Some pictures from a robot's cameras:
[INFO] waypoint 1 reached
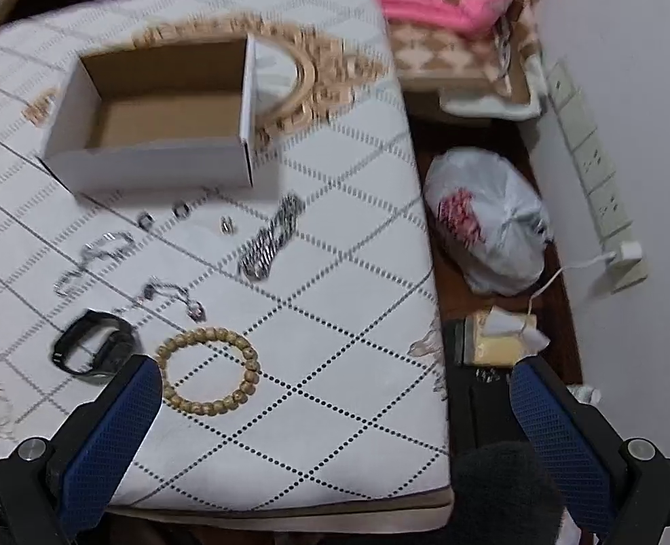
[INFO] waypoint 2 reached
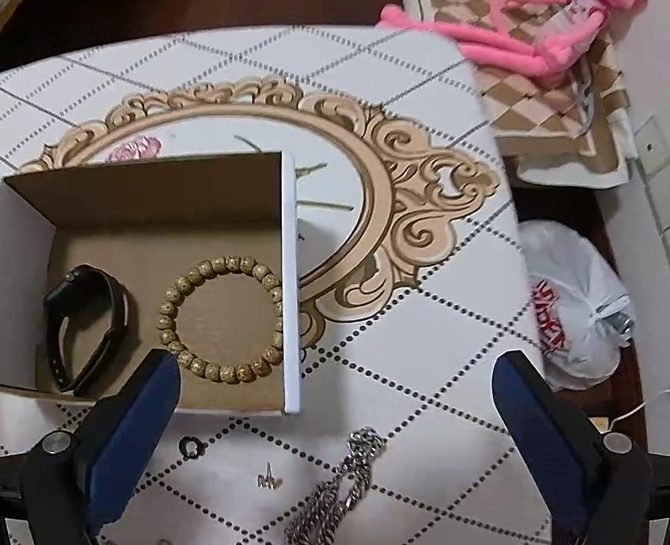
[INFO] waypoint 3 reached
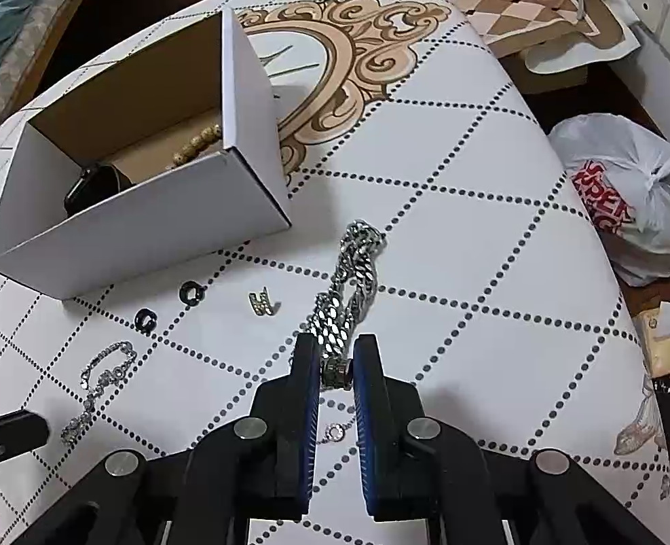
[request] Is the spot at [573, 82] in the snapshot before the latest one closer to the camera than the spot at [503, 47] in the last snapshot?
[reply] No
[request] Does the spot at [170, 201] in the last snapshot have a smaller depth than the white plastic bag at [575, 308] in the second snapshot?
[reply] Yes
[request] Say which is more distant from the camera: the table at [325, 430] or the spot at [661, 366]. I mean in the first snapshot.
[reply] spot at [661, 366]
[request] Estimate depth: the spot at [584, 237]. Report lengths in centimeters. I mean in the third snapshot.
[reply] 17.6
